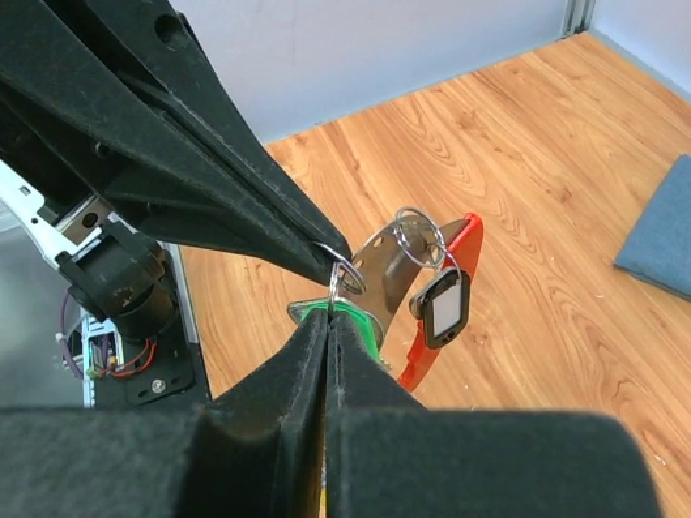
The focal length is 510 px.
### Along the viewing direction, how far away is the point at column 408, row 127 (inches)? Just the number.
28.8

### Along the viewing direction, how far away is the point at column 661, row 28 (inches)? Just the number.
28.0

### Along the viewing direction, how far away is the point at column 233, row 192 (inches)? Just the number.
5.6

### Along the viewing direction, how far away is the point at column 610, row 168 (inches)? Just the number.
24.7

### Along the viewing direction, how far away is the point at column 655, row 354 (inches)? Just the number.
18.8

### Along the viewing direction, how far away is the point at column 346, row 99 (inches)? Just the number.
32.5

